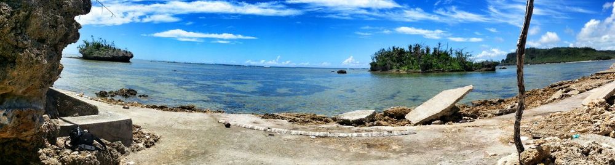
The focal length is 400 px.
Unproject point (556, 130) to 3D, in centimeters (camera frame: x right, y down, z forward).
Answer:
(616, 120, 994)

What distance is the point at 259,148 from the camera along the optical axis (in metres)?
10.1

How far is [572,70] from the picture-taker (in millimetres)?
71875

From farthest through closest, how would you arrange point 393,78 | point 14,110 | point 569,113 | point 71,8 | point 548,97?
point 393,78 → point 548,97 → point 569,113 → point 71,8 → point 14,110

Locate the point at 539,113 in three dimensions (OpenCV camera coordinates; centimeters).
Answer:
(776, 104, 1344)

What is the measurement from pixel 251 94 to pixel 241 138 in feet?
73.3

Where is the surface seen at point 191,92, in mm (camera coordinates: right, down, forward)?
(-9437, 776, 32656)

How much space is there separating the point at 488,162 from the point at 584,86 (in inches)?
641

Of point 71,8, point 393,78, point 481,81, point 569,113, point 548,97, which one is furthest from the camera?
point 393,78

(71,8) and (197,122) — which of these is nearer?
(71,8)

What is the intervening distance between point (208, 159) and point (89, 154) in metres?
2.52

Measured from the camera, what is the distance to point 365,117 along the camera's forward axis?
1405 cm

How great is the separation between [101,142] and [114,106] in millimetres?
7826

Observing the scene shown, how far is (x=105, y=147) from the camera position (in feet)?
26.1

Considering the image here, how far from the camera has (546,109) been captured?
46.5 ft

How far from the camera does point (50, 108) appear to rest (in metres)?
8.96

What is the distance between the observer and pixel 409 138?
10.7m

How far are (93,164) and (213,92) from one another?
86.5ft

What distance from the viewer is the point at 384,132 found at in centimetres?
1139

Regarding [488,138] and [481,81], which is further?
[481,81]

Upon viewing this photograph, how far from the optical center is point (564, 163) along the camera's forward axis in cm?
654

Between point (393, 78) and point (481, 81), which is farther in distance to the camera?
point (393, 78)

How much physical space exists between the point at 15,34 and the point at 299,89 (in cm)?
3598
